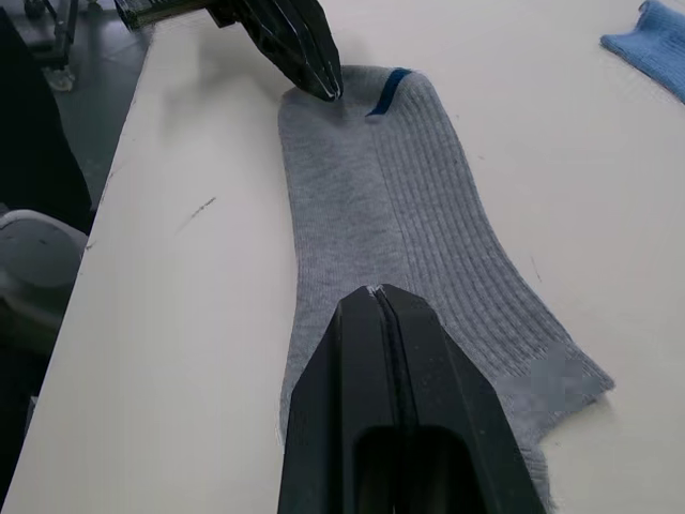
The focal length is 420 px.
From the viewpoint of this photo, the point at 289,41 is 0.18 m away.
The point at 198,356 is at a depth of 0.13 m.
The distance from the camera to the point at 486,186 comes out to 0.17 m.
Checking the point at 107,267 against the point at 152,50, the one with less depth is the point at 107,267.
